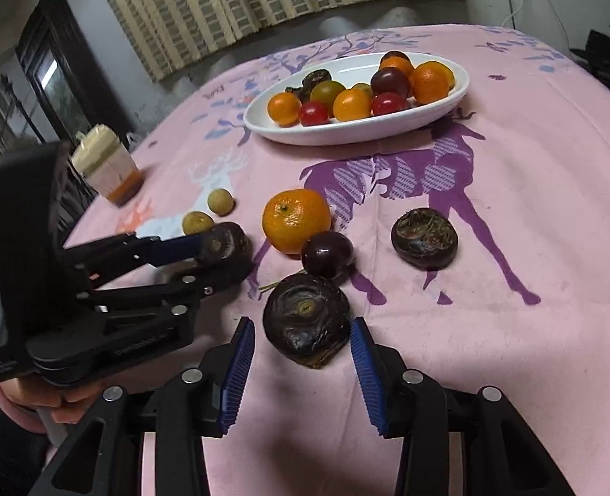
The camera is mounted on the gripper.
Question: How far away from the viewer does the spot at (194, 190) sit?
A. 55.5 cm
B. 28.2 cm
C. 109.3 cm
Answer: B

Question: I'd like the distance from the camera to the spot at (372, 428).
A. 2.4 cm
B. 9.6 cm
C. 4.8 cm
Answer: B

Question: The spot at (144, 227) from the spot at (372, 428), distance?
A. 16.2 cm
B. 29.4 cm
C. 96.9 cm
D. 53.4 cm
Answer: B

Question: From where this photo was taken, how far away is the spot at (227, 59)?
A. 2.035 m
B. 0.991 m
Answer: B

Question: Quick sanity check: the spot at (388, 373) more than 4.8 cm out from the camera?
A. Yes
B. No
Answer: A

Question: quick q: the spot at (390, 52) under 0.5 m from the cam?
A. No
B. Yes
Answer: B

